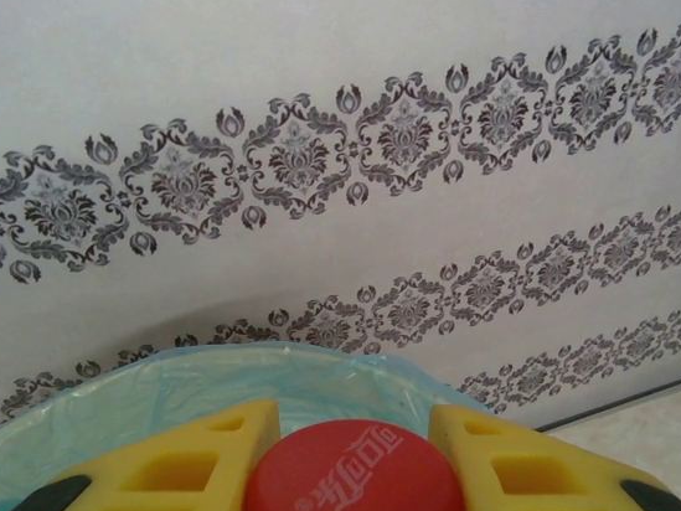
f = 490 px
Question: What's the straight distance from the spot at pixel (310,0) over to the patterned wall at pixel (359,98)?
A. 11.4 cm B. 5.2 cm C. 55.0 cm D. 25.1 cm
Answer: B

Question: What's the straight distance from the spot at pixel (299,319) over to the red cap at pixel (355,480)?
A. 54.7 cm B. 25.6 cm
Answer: B

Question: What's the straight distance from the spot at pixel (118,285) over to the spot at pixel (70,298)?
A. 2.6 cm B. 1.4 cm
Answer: A

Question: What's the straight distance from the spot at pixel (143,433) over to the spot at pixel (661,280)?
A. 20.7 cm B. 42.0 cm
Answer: B

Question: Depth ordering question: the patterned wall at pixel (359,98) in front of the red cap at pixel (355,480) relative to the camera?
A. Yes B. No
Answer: B

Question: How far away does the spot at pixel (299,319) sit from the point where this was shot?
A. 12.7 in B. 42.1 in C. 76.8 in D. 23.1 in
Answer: A

